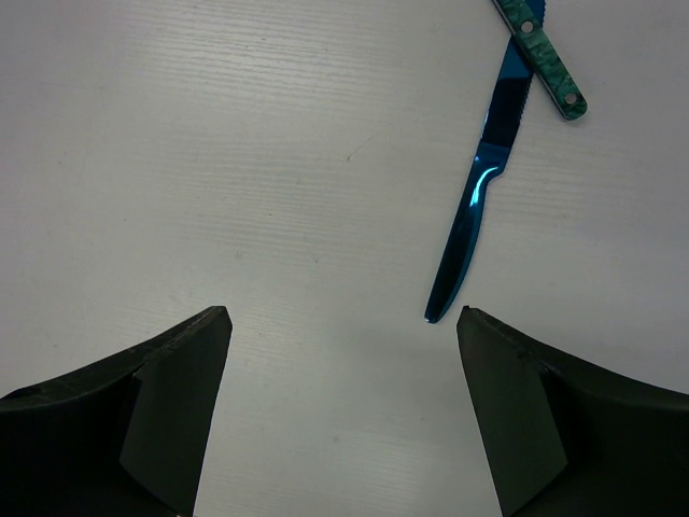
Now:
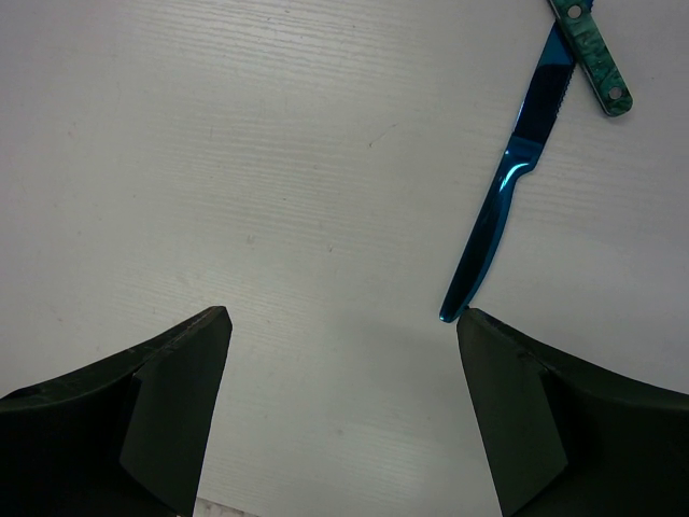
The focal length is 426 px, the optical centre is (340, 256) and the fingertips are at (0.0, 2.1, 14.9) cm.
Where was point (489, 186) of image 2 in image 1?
[462, 191]
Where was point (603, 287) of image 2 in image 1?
[579, 281]
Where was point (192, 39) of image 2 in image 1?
[175, 68]
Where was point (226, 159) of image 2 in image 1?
[212, 180]
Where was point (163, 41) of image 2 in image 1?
[148, 72]
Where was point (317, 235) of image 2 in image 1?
[302, 247]
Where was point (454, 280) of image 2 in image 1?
[436, 283]
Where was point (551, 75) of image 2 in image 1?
[511, 86]
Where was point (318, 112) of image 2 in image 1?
[297, 131]
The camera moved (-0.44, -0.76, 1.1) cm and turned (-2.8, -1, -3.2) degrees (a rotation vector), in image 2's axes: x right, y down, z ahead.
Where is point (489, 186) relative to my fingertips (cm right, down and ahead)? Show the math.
Match in image 1: (462, 191)
Lens distortion: small
With the camera's turn undone = (462, 191) rotated by (2.8, 1, 3.2) degrees = (475, 176)
Disparity in x = 475 - 489 = -14 px
Pixels from centre = 475 - 340 = 135 px
Depth = (focal length * move right - pixels from centre * move ahead) / disparity = (426 * (-0.44) - 135 * 1.1) / (-14) = (-187.44 - 148.5) / (-14) = -335.94 / (-14) = 24.0 cm
Right of the camera = (x - centre x) * depth / focal length = (489 - 340) * 24.0 / 426 = 8.4 cm
Down from the camera = (y - centre y) * depth / focal length = (186 - 256) * 24.0 / 426 = -3.9 cm
From the fingertips = (right, down, depth) - fingertips = (8.4, -3.9, 24.0) - (0.0, 2.1, 14.9) = (8.4, -6.0, 9.1) cm
Between the fingers? no
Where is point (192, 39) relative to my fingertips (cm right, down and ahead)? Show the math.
Match in image 1: (175, 68)
Lens distortion: small
With the camera's turn undone = (175, 68) rotated by (2.8, 1, 3.2) degrees = (191, 35)
Disparity in y = 35 - 39 = -4 px, too small to triangulate
Depth by eye: about 25.6 cm
Right of the camera: about -9.0 cm
Down from the camera: about -13.2 cm
From the fingertips = (right, down, depth) - fingertips = (-9.0, -13.2, 25.6) - (0.0, 2.1, 14.9) = (-9.0, -15.3, 10.7) cm
Between the fingers? no
